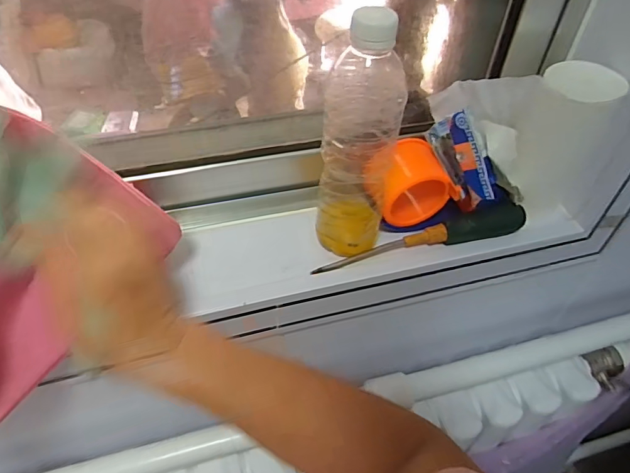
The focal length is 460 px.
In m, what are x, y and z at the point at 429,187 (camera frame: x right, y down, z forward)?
(0.117, -0.050, 0.470)

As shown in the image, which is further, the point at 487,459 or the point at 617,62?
the point at 487,459

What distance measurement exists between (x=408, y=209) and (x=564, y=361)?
363 millimetres

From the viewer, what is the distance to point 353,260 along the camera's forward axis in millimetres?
458

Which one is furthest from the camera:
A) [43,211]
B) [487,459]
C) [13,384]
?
[487,459]

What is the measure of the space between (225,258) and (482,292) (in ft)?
1.161

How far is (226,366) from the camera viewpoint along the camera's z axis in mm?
333

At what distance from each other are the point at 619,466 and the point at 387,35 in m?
1.552

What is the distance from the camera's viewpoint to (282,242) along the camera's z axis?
486 mm

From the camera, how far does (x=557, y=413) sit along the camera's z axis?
24.35 inches

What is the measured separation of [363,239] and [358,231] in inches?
0.42

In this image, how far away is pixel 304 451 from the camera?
0.336 metres

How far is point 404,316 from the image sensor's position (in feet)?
2.143

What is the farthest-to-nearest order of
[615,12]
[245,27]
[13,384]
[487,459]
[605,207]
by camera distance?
[245,27] > [487,459] > [605,207] > [615,12] > [13,384]

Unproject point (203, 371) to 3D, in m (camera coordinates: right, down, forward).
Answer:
(-0.080, 0.097, 0.330)

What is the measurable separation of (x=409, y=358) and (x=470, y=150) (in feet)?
1.167

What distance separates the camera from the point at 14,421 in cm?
51.5

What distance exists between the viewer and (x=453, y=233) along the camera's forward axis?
0.464 m

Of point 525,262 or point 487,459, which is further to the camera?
point 487,459

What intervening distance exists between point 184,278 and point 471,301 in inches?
15.33

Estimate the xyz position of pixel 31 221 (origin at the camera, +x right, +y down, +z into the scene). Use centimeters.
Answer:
(-19.0, -1.0, 30.7)

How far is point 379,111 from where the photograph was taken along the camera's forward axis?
0.387m

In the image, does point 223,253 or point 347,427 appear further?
point 223,253
